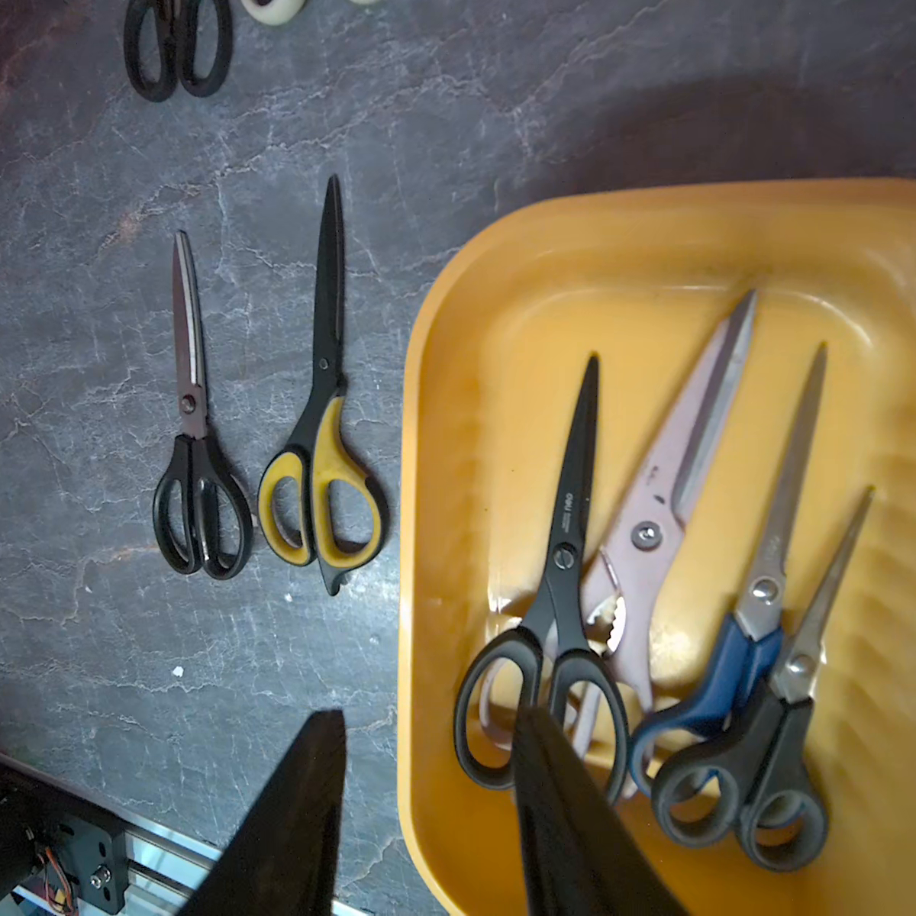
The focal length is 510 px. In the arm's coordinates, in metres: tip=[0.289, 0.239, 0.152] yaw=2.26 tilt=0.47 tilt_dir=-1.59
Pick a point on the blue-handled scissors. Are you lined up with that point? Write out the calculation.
Blue-handled scissors: at (748, 643)
Spot straight below the gripper: (540, 525)
Gap right in the picture ~ 0.081 m
Gap up in the picture ~ -0.033 m
Picture right, in the arm's axes = (cos(yaw), sin(yaw)) = (cos(2.26), sin(2.26)) = (-0.636, 0.772)
Picture up, in the arm's axes = (-sin(yaw), cos(yaw)) = (-0.772, -0.636)
Move = gap right * picture right + gap up * picture up = 0.081 * (-0.636, 0.772) + (-0.033) * (-0.772, -0.636) = (-0.026, 0.084) m
New position = tip + move = (0.289, 0.239) + (-0.026, 0.084) = (0.263, 0.323) m
Distance to move = sqrt((-0.026)**2 + 0.084**2) = 0.088 m
Lined up (within 0.02 m)? 0.088 >= 0.02, so no
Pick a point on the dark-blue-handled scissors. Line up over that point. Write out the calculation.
Dark-blue-handled scissors: at (555, 615)
Spot straight below the gripper: (540, 525)
Gap right in the picture ~ 0.010 m
Gap up in the picture ~ -0.032 m
Picture right, in the arm's axes = (cos(yaw), sin(yaw)) = (cos(2.26), sin(2.26)) = (-0.636, 0.772)
Picture up, in the arm's axes = (-sin(yaw), cos(yaw)) = (-0.772, -0.636)
Move = gap right * picture right + gap up * picture up = 0.010 * (-0.636, 0.772) + (-0.032) * (-0.772, -0.636) = (0.018, 0.028) m
New position = tip + move = (0.289, 0.239) + (0.018, 0.028) = (0.307, 0.267) m
Distance to move = sqrt(0.018**2 + 0.028**2) = 0.033 m
Lined up already (within 0.02 m)? 0.033 >= 0.02, so no
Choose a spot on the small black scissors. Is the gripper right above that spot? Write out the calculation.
Small black scissors: at (158, 90)
Spot straight below the gripper: (540, 525)
Gap right in the picture ~ -0.189 m
Gap up in the picture ~ 0.186 m
Picture right, in the arm's axes = (cos(yaw), sin(yaw)) = (cos(2.26), sin(2.26)) = (-0.636, 0.772)
Picture up, in the arm's axes = (-sin(yaw), cos(yaw)) = (-0.772, -0.636)
Move = gap right * picture right + gap up * picture up = -0.189 * (-0.636, 0.772) + 0.186 * (-0.772, -0.636) = (-0.023, -0.264) m
New position = tip + move = (0.289, 0.239) + (-0.023, -0.264) = (0.266, -0.025) m
Distance to move = sqrt((-0.023)**2 + (-0.264)**2) = 0.265 m
Lined up (within 0.02 m)? 0.265 >= 0.02, so no
